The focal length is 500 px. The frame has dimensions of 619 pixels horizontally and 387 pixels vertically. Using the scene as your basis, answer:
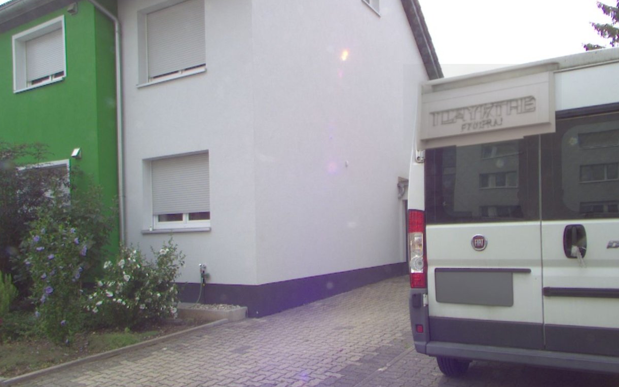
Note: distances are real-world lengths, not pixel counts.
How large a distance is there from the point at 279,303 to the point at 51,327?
3.54m

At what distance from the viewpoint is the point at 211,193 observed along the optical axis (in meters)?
8.53

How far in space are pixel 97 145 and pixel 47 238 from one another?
270 cm

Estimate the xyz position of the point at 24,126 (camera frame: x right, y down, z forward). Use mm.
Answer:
(-5943, -1332, 10578)

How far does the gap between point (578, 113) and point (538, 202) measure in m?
0.62

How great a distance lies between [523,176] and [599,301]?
0.95 m

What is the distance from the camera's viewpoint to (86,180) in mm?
9498

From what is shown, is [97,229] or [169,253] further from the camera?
[97,229]

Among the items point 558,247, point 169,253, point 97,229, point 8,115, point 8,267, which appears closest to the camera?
point 558,247

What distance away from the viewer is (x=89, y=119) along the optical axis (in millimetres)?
9490

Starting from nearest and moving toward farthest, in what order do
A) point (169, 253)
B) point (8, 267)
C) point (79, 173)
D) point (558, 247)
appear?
point (558, 247)
point (169, 253)
point (8, 267)
point (79, 173)

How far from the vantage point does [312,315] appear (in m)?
8.16

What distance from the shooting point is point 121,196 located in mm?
9467

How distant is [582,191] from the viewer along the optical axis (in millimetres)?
3351

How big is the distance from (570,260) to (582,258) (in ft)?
0.25

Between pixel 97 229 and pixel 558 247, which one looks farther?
pixel 97 229

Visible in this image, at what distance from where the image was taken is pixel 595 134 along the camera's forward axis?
11.0 feet

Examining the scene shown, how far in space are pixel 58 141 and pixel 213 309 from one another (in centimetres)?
478

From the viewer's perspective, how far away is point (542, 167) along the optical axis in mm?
3453

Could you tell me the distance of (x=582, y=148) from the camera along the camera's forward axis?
132 inches

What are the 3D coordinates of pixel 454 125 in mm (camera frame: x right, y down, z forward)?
(1125, -502, 3918)

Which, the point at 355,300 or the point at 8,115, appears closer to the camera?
the point at 355,300

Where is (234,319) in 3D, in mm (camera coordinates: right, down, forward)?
(-1180, 1899, 7678)
